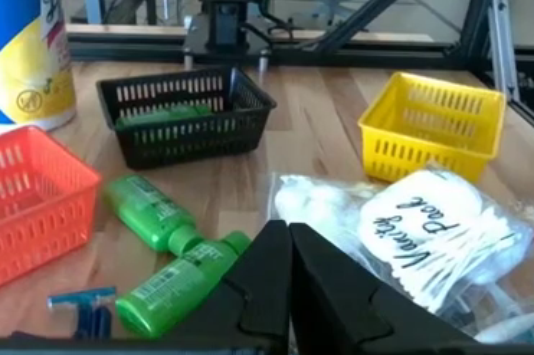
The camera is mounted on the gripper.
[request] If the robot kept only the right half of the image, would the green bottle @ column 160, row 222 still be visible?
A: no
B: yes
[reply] A
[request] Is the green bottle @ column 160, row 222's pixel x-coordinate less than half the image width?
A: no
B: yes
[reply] B
